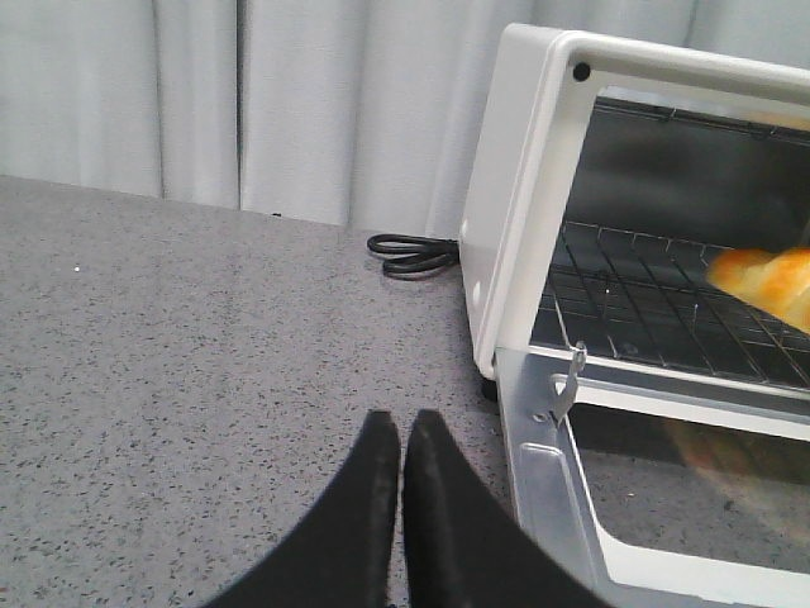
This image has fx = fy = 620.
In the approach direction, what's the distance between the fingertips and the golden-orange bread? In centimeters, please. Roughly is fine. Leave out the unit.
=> 22
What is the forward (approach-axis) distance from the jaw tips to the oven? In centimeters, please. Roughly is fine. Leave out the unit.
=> 39
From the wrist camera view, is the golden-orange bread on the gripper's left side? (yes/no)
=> no
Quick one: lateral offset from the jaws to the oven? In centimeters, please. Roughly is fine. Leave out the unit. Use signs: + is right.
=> 19
